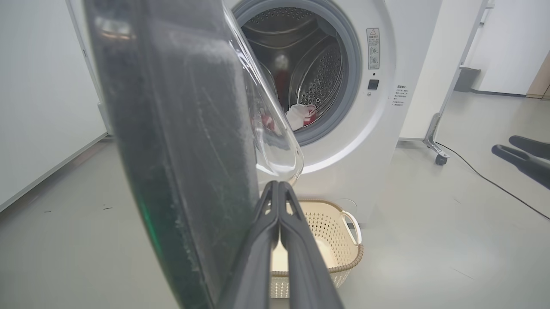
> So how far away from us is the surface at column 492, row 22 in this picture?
Estimated at 224.8 centimeters.
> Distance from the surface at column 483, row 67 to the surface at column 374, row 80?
~324.8 centimeters
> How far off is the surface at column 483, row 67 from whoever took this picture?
Approximately 244.8 centimeters.
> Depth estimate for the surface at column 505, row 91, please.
About 254.0 centimeters.
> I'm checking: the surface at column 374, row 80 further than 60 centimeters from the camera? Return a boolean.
false
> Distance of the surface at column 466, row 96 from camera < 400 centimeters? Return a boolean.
true
